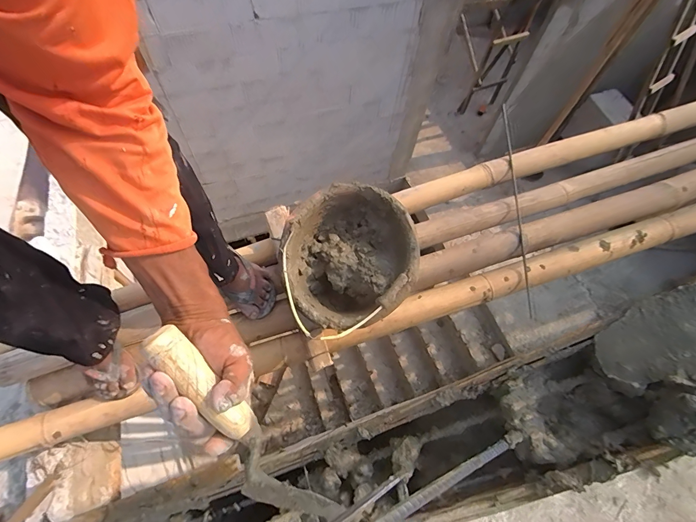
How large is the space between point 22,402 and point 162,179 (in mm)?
1007

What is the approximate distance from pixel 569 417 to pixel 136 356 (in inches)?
33.47

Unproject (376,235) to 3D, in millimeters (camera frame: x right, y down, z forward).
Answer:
(64, -56, 788)

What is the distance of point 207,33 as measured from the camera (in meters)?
2.170

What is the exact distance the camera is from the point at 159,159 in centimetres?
30.9

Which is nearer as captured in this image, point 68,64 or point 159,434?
point 68,64

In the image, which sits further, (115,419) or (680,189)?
(680,189)

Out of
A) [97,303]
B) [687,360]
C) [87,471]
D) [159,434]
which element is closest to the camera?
[687,360]

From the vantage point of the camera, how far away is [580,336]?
1.256 ft

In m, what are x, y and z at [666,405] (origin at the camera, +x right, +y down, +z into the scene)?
(0.314, 0.143, 0.347)

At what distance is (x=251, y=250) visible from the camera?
88.5 centimetres

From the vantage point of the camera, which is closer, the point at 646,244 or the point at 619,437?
the point at 619,437

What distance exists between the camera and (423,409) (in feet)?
1.426

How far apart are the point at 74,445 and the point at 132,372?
0.246m

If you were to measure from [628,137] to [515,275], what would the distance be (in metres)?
0.653

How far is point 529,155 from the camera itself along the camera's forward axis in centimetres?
105.2

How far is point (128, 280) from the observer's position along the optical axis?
1.198 m

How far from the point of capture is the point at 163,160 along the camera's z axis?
12.34 inches

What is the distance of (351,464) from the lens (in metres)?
0.466

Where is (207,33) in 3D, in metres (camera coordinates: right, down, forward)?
(-0.865, -1.402, 2.171)

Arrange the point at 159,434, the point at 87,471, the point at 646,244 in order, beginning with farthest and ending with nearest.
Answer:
the point at 159,434
the point at 646,244
the point at 87,471

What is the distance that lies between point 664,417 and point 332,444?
366mm

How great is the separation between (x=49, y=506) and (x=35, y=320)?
518 millimetres
